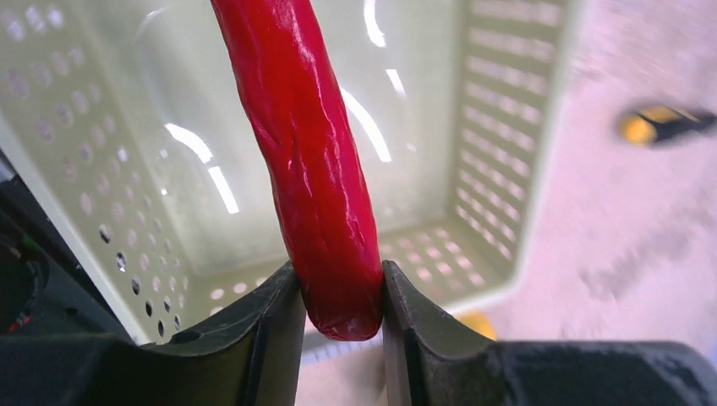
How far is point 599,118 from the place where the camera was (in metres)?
0.32

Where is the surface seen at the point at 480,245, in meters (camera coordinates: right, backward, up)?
(0.082, -0.254, -0.029)

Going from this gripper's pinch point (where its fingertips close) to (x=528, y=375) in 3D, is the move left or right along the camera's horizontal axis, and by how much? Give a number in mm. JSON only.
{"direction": "right", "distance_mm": 22}

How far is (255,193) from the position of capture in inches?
9.48

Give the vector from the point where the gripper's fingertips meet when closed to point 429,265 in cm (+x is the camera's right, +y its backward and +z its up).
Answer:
(5.3, -10.2, -1.7)

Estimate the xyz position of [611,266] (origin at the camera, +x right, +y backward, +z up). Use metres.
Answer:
(0.309, -0.449, -0.077)

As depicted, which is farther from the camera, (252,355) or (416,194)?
(416,194)

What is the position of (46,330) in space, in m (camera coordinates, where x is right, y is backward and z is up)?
(-0.200, -0.229, -0.080)

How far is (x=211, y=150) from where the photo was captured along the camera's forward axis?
0.22m

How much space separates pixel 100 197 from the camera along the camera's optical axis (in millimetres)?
157

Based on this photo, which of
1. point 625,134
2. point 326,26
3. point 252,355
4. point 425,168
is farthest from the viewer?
point 625,134

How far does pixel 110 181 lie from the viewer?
16.8 cm

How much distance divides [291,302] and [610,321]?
0.58m

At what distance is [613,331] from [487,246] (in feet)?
1.45

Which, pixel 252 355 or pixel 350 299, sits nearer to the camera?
pixel 252 355

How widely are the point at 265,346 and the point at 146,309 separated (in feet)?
0.43

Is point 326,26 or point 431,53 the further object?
point 431,53

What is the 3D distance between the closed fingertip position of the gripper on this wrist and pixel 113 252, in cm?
10.3

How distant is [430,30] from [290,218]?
0.579 ft

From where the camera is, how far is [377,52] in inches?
8.81

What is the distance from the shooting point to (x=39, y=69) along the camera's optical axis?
134 mm

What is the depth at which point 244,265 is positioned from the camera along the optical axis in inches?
10.35

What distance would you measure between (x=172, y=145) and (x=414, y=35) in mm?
160

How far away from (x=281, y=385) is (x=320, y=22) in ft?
0.61

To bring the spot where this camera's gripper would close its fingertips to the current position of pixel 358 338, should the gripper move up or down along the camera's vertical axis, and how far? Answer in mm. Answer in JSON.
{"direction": "down", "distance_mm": 22}

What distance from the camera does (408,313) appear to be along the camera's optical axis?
88mm

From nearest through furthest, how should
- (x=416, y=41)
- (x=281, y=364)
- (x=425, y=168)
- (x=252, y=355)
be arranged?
(x=252, y=355)
(x=281, y=364)
(x=416, y=41)
(x=425, y=168)
